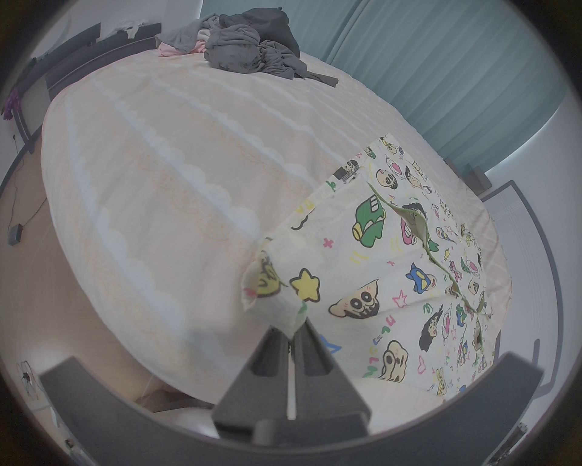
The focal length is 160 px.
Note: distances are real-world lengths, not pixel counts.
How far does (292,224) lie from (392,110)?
3.567 ft

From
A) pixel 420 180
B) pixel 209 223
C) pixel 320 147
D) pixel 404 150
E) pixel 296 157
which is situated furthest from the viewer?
pixel 404 150

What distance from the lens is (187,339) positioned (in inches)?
2.86

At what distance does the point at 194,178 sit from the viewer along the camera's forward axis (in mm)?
109

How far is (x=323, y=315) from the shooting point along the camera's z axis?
0.101 m

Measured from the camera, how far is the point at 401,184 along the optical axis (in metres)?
0.225

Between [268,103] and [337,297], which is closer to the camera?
[337,297]

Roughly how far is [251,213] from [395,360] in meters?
0.177

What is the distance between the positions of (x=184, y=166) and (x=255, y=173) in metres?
0.061

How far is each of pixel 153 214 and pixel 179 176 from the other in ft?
0.119

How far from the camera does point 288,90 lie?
242mm

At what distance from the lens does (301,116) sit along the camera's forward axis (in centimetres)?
20.5

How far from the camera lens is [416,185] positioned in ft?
0.823

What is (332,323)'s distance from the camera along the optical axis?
100 mm

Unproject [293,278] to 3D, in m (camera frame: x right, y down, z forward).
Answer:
(0.002, 0.030, 0.104)

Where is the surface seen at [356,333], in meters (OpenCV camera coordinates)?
(0.049, 0.075, 0.100)

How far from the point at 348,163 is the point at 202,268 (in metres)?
0.197

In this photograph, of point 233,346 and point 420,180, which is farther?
point 420,180

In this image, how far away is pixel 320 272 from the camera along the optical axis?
4.36 inches

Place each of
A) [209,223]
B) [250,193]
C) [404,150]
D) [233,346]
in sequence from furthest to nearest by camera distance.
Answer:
1. [404,150]
2. [250,193]
3. [209,223]
4. [233,346]

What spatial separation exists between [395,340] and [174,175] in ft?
0.756

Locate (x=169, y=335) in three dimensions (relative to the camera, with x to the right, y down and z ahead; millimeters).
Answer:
(-73, 62, 70)

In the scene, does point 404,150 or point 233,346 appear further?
point 404,150
